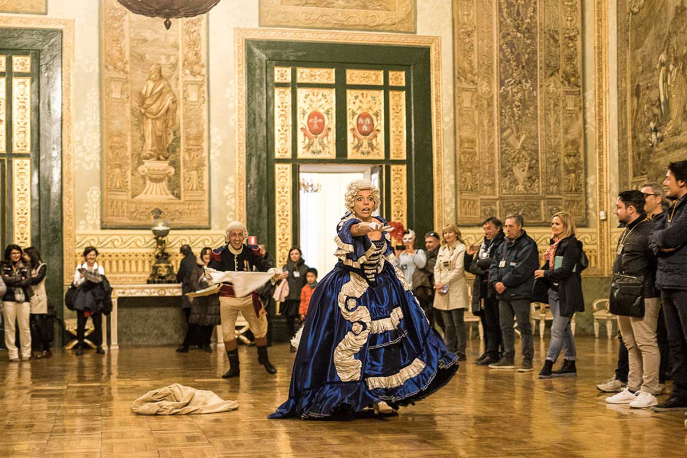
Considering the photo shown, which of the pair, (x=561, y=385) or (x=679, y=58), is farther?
(x=679, y=58)

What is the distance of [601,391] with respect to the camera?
6992 mm

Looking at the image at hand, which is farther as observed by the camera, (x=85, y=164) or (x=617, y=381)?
(x=85, y=164)

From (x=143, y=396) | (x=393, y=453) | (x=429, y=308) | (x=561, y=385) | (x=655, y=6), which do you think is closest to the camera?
(x=393, y=453)

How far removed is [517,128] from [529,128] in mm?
202

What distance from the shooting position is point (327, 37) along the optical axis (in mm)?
13438

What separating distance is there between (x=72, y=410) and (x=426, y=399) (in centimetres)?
266

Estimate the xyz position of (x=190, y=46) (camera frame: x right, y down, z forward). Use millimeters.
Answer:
(-2308, -2758, 13055)

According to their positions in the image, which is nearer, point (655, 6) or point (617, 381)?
point (617, 381)

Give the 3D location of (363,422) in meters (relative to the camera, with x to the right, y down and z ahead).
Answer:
(0.13, 1.26, 5.64)

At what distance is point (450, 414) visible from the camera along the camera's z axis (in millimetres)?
5957

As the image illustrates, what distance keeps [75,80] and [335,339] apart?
845cm

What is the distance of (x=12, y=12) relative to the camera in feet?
41.1

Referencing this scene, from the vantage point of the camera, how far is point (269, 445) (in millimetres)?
4859

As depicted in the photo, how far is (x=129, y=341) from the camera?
12484mm

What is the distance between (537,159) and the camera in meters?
13.9

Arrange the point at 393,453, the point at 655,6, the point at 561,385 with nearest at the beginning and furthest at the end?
1. the point at 393,453
2. the point at 561,385
3. the point at 655,6

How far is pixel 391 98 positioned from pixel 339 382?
338 inches

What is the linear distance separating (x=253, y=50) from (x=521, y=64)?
4.31m

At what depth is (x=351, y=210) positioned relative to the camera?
19.9ft

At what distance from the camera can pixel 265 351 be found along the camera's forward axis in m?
8.73

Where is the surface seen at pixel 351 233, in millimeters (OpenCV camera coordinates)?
(52, 33, 5836)

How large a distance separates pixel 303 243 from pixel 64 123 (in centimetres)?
732
